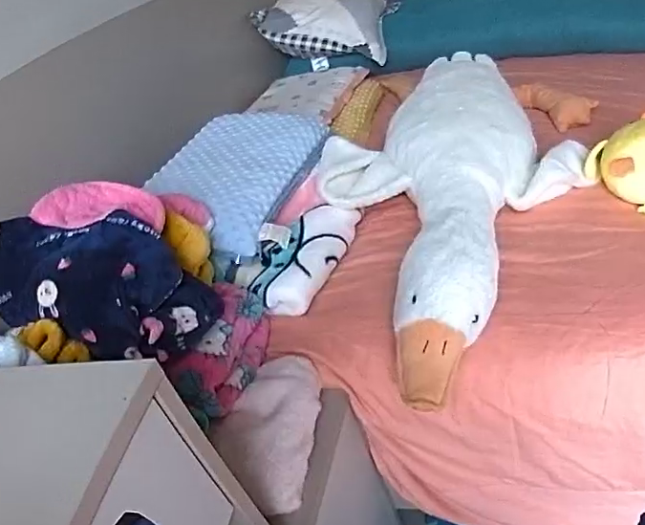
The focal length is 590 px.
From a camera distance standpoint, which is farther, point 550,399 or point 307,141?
point 307,141

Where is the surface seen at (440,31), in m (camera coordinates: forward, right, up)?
(1.666, 0.337, 0.713)

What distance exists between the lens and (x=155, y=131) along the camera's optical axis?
4.036 ft

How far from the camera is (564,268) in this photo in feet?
2.60

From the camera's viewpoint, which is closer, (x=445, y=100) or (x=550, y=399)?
(x=550, y=399)

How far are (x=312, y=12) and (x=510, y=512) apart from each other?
1484 mm

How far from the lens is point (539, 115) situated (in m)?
1.21

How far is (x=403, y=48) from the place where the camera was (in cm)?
170.0

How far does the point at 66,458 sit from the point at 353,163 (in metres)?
0.78

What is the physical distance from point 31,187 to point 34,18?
1.047 ft

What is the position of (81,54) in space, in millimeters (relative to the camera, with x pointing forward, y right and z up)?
(1020, -469, 409)

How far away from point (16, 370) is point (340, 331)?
45.1 centimetres

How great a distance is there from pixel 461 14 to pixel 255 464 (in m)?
1.50

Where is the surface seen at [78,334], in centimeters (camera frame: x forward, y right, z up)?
(64.0, -28.5, -7.4)

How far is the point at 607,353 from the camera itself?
66.9 cm

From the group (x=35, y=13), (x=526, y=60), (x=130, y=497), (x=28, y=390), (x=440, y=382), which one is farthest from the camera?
(x=526, y=60)

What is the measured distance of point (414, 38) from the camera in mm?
1692

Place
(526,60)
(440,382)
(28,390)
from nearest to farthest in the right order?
(28,390)
(440,382)
(526,60)

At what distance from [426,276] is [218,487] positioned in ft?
1.24

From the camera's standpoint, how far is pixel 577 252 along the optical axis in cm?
81.2

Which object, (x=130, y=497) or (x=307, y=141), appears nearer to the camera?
(x=130, y=497)

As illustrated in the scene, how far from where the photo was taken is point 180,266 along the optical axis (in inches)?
27.40

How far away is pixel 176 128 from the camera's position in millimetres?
1309
